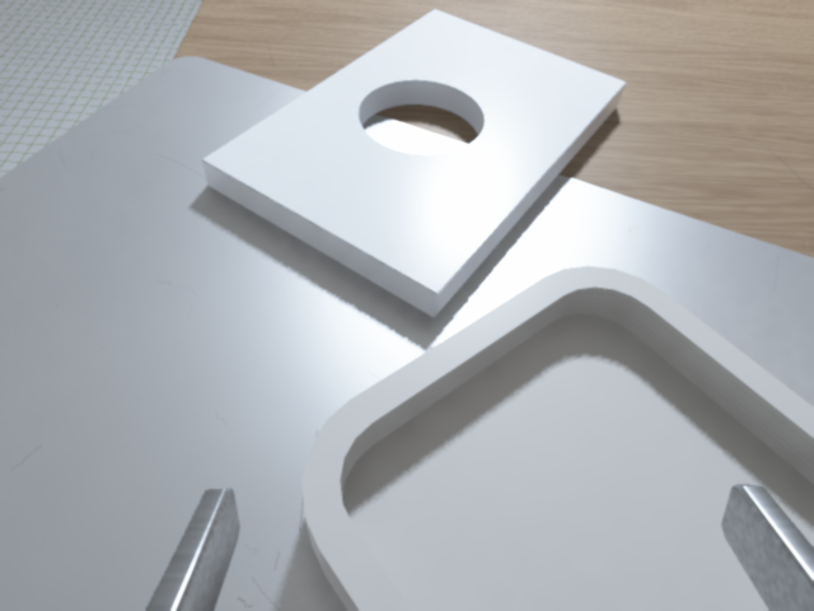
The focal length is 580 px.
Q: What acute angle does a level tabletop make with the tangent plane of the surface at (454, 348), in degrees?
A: 0
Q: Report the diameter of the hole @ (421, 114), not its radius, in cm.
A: 5.2
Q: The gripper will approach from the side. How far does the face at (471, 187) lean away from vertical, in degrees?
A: 90
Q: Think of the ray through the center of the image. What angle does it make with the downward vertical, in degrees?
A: 38
